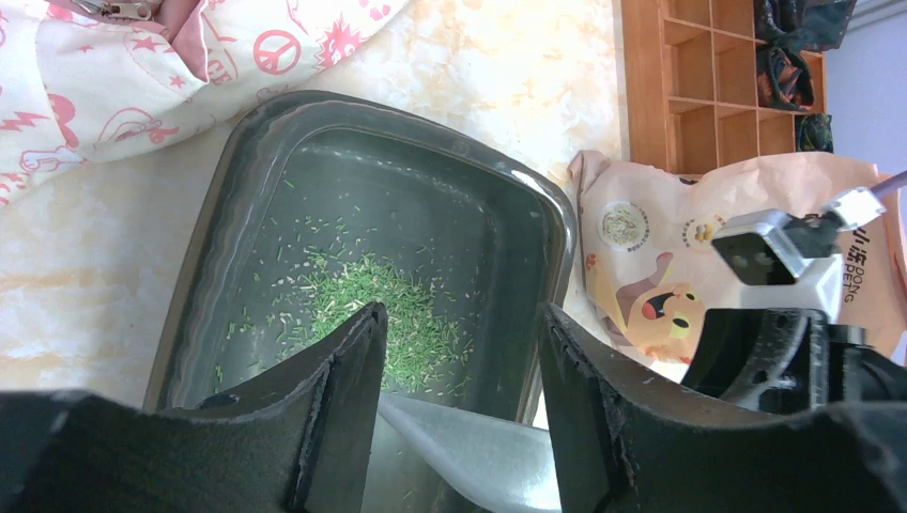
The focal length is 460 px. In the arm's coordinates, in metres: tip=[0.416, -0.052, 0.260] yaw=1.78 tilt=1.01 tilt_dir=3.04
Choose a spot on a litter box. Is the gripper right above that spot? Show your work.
Litter box: pixel (338, 165)
Where the gripper would land: (328, 300)
Error right in the picture ≈ 0.003 m
Error up in the picture ≈ 0.108 m
Picture right, in the arm's axes = (cos(yaw), sin(yaw)) = (cos(1.78), sin(1.78)) = (-0.208, 0.978)
Picture up, in the arm's axes = (-sin(yaw), cos(yaw)) = (-0.978, -0.208)
Move = error right × picture right + error up × picture up = 0.003 × (-0.208, 0.978) + 0.108 × (-0.978, -0.208) = (-0.106, -0.020) m
Target = tip + move = (0.416, -0.052) + (-0.106, -0.020) = (0.310, -0.072) m
Distance to move = √((-0.106)² + (-0.020)²) = 0.108 m
Lined up (within 0.02 m)? 0.108 ≥ 0.02, so no
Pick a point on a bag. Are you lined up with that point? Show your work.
Bag: pixel (652, 214)
Where the gripper would land: (328, 300)
Error right in the picture ≈ 0.288 m
Error up in the picture ≈ 0.081 m
Picture right, in the arm's axes = (cos(yaw), sin(yaw)) = (cos(1.78), sin(1.78)) = (-0.208, 0.978)
Picture up, in the arm's axes = (-sin(yaw), cos(yaw)) = (-0.978, -0.208)
Move = error right × picture right + error up × picture up = 0.288 × (-0.208, 0.978) + 0.081 × (-0.978, -0.208) = (-0.139, 0.265) m
Target = tip + move = (0.416, -0.052) + (-0.139, 0.265) = (0.277, 0.213) m
Distance to move = √((-0.139)² + 0.265²) = 0.299 m
Lined up (within 0.02 m)? 0.299 ≥ 0.02, so no
